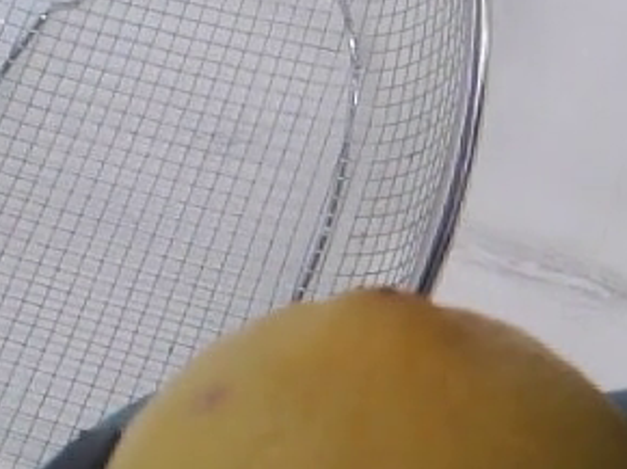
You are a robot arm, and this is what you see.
For the basket seen at (470, 11) and the spot at (212, 50), which is farther from the camera? Use a full sentence.
Answer: Comparing the spot at (212, 50) and the basket seen at (470, 11), the more distant object is the spot at (212, 50).
Seen from the camera, which is farther off, the spot at (511, 383) or the spot at (578, 24)? Use a full sentence.
Answer: In terms of distance to the camera, between the spot at (511, 383) and the spot at (578, 24) the larger belongs to the spot at (578, 24).
How far does the camera sit from the spot at (87, 379)? (Unit: mm) Use a full sentence.
Answer: The spot at (87, 379) has a depth from the camera of 325 millimeters.
Depth reading at the spot at (195, 87)? (Unit: mm) Tell me briefly.
Answer: The camera depth at the spot at (195, 87) is 355 millimeters.
Compute the depth of the spot at (424, 5) in camera coordinates. (Unit: mm) Use a full sentence.
Answer: In camera coordinates, the spot at (424, 5) has a depth of 328 millimeters.
Determine whether the spot at (184, 11) is positioned at a distance of less than 600 millimeters from the camera. Yes or no?
Answer: Yes
The spot at (511, 383) from the basket seen at (470, 11), distance? (Unit: mm) Use a full sentence.
Answer: The distance of the spot at (511, 383) from the basket seen at (470, 11) is about 212 millimeters.
I'm wondering how far the spot at (184, 11) is from the spot at (87, 379). (Unit: mm) Use a full sentence.
Answer: The direct distance between the spot at (87, 379) and the spot at (184, 11) works out to 127 millimeters.
